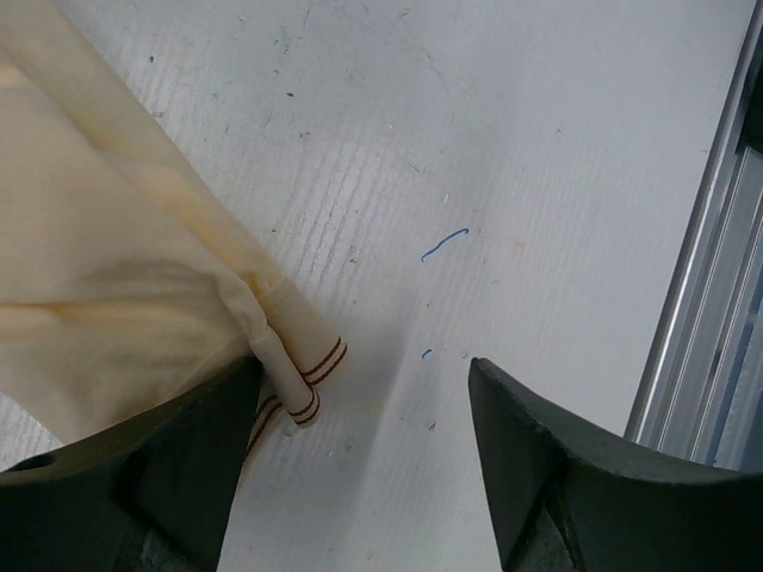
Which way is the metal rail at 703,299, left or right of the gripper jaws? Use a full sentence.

The metal rail at 703,299 is positioned to the gripper's right.

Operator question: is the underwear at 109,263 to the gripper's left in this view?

yes

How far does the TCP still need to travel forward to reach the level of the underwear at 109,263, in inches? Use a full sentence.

Projected onto the approach axis, the distance from the fingertips to the underwear at 109,263 comes to 0.3 inches.

